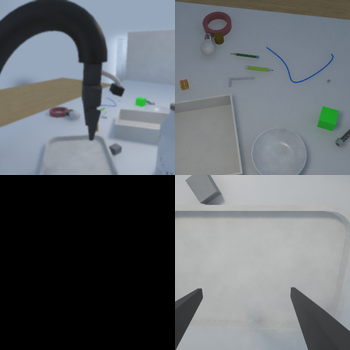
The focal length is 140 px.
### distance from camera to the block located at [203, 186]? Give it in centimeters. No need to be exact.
19

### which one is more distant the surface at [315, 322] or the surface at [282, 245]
surface at [282, 245]

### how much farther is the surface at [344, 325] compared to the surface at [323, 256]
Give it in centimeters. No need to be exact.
5

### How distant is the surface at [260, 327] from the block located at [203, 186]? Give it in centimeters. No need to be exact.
24

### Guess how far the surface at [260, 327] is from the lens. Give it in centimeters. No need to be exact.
27

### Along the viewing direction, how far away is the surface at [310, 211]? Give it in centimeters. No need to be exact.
22

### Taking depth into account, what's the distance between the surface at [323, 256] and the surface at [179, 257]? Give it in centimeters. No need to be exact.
24

